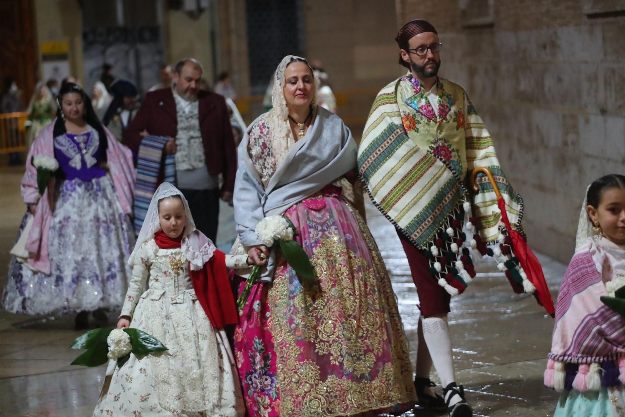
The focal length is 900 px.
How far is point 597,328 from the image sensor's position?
11.1 ft

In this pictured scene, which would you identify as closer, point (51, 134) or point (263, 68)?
point (51, 134)

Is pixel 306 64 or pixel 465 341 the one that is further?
pixel 465 341

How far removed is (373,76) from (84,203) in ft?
56.0

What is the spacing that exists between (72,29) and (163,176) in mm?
17055

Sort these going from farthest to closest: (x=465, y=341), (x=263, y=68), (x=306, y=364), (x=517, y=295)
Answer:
(x=263, y=68) → (x=517, y=295) → (x=465, y=341) → (x=306, y=364)

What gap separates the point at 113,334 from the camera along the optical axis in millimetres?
4176

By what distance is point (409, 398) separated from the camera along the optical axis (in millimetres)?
4367

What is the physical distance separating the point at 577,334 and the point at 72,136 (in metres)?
4.18

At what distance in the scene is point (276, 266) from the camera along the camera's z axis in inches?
171

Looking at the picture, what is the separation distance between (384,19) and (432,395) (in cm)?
1897

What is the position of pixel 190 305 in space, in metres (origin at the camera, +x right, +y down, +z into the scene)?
(-0.59, 0.47, 4.39)

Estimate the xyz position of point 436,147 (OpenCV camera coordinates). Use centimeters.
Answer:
(61, -30, 445)

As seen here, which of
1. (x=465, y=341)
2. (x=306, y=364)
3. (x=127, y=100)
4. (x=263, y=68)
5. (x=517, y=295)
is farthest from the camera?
(x=263, y=68)

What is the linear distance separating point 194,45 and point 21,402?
62.1 feet

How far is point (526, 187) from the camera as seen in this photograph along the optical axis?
29.4 feet

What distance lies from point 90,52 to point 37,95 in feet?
20.6

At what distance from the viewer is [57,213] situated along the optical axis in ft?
21.3

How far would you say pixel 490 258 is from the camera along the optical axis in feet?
27.7

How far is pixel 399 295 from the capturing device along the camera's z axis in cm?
721

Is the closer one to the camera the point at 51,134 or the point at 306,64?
the point at 306,64

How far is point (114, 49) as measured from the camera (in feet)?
75.9

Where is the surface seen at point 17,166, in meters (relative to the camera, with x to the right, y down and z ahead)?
(-5.96, -0.85, 18.22)
